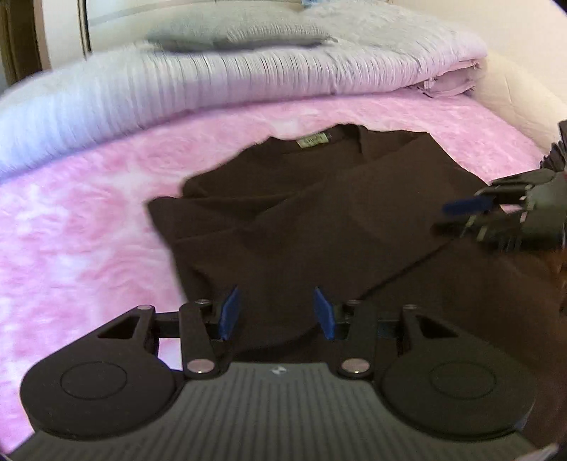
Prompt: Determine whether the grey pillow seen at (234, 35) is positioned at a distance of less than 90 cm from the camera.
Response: Yes

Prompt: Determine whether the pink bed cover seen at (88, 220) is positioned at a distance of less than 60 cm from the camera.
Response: Yes

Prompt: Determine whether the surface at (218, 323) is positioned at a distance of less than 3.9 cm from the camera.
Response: No

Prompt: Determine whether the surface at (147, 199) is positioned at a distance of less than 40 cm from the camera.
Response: Yes

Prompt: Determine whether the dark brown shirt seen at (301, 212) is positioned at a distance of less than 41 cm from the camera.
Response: Yes

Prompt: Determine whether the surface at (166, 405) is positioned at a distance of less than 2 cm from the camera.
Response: No

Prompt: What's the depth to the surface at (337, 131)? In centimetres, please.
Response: 39.8 cm

